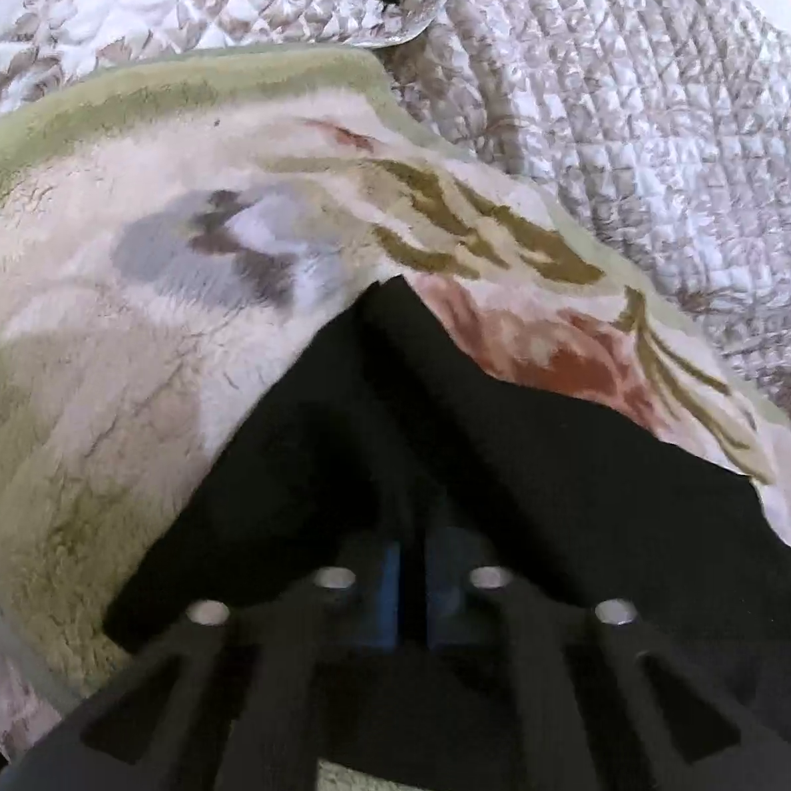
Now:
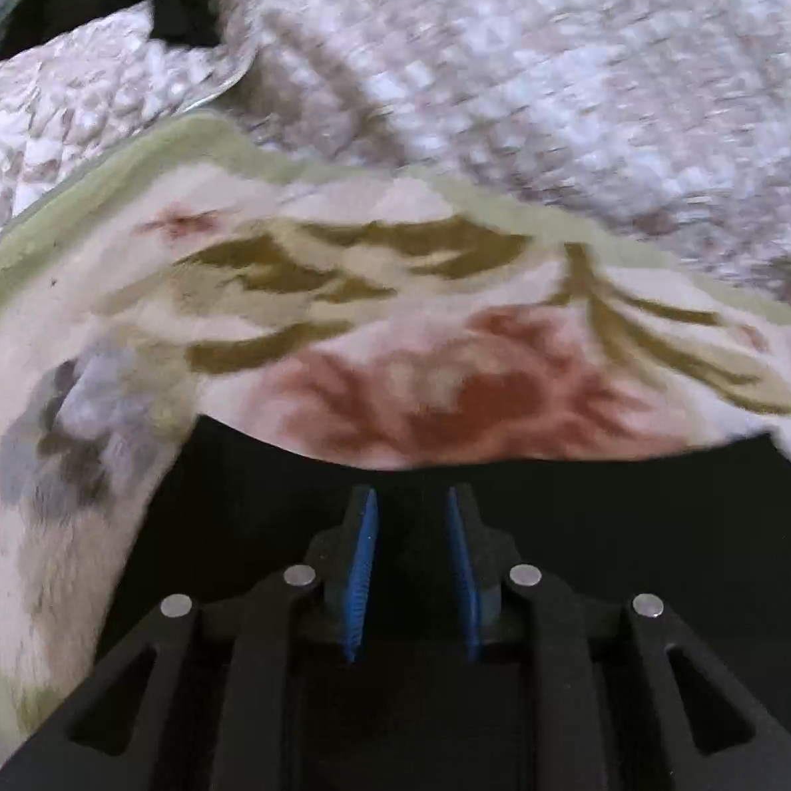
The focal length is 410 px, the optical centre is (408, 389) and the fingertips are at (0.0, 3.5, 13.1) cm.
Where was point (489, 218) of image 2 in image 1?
[576, 244]
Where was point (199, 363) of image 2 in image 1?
[382, 241]
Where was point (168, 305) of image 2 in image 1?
[353, 186]
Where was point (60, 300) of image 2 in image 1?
[215, 140]
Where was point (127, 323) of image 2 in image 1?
[313, 182]
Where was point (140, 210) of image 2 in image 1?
[303, 108]
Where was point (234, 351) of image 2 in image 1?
[403, 248]
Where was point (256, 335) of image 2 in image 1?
[415, 246]
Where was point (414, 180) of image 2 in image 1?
[530, 189]
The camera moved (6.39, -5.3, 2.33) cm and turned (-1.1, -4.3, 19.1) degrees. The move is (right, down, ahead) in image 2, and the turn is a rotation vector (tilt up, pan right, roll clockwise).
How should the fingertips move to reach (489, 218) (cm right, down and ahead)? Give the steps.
In image 1: (576, 244)
Lens distortion: too large to triangulate
Estimated depth: about 31.6 cm
Right of the camera: about 6.8 cm
Down from the camera: about -14.3 cm
Offset = (right, down, depth) - fingertips = (6.8, -14.3, 31.6) - (0.0, 3.5, 13.1) = (6.8, -17.8, 18.5) cm
Would the fingertips close on that exact spot? no
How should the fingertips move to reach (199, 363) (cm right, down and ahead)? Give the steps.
In image 1: (382, 241)
Lens distortion: too large to triangulate
Estimated depth: about 15.2 cm
Right of the camera: about -8.5 cm
Down from the camera: about -1.1 cm
Offset = (right, down, depth) - fingertips = (-8.5, -1.1, 15.2) - (0.0, 3.5, 13.1) = (-8.5, -4.6, 2.1) cm
Would the fingertips close on that exact spot? no
